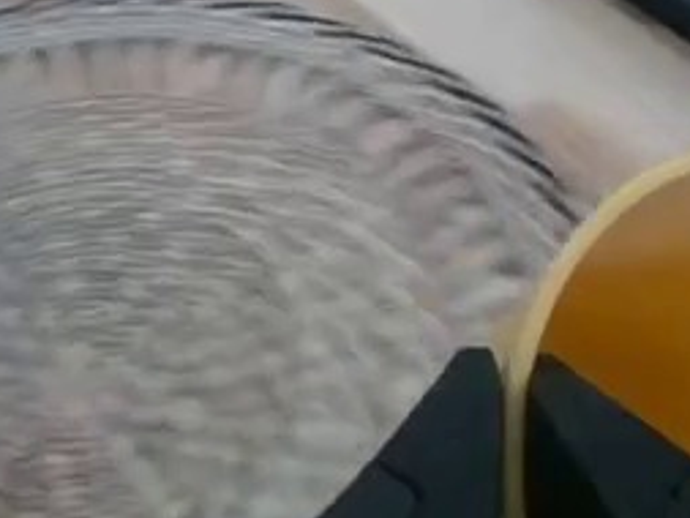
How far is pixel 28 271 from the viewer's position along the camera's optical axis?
329mm

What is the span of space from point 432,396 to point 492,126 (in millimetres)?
277

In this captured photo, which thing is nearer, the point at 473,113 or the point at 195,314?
the point at 195,314

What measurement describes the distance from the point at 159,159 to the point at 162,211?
0.081ft

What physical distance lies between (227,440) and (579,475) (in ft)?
0.753

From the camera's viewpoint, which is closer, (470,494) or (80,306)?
(470,494)

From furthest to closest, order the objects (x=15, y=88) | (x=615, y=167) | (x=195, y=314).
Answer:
(x=15, y=88) → (x=615, y=167) → (x=195, y=314)

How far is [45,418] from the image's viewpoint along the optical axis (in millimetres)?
299

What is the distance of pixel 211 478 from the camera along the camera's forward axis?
0.285 meters

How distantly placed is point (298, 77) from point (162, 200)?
0.080 metres

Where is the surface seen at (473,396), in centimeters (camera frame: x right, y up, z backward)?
(1.3, -1.4, -9.0)

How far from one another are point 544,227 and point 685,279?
18.8 centimetres

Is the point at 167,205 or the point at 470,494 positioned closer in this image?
the point at 470,494

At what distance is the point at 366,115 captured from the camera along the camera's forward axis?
1.188ft

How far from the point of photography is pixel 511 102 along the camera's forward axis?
1.193 ft

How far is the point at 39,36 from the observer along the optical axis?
15.39 inches

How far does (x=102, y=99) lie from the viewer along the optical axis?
37.0cm

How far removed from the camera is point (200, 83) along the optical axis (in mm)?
374

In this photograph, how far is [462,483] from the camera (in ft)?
0.231

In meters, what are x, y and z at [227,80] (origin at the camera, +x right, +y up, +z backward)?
(-0.048, 0.075, -0.375)

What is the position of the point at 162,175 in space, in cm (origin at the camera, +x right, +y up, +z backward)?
(-7.0, 3.2, -34.9)

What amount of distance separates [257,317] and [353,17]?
0.156 metres

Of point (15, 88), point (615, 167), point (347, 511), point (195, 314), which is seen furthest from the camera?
point (15, 88)
